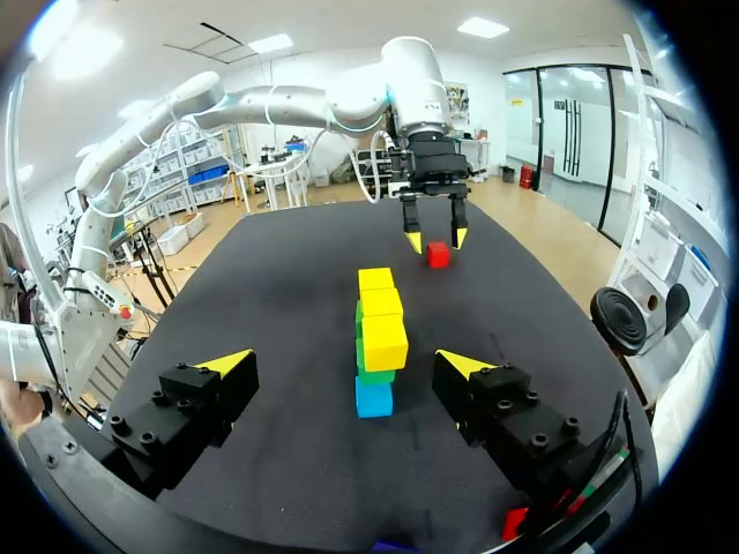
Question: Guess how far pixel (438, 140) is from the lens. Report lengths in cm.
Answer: I'd estimate 31.1 centimetres.

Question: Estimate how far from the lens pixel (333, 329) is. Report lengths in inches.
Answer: 11.4 inches or so.

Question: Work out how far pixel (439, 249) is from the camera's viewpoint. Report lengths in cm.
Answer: 37.0 centimetres from the camera.

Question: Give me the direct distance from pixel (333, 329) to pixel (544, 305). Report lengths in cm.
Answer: 30.3 centimetres

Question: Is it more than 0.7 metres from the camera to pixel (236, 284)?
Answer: no

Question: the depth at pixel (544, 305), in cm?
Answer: Depth: 27.3 centimetres.

